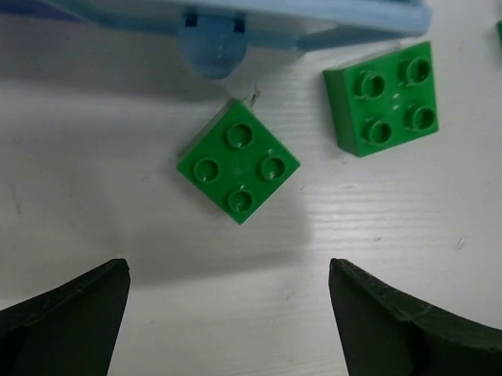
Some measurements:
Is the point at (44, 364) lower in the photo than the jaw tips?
yes
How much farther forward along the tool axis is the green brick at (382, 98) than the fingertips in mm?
33 mm
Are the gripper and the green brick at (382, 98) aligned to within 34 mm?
no
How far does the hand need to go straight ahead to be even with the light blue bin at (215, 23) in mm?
14 mm
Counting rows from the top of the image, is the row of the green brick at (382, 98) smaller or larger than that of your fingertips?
smaller
